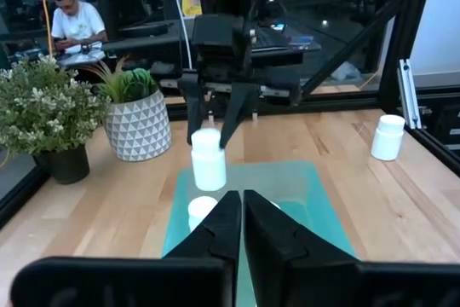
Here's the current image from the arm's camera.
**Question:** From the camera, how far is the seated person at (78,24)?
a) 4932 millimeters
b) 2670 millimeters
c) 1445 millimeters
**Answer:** b

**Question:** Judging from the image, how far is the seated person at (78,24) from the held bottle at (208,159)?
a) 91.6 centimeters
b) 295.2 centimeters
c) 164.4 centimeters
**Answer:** b

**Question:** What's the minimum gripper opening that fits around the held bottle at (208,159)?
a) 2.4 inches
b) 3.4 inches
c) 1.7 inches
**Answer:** c

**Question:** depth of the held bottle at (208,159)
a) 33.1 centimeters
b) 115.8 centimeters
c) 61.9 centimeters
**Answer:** a

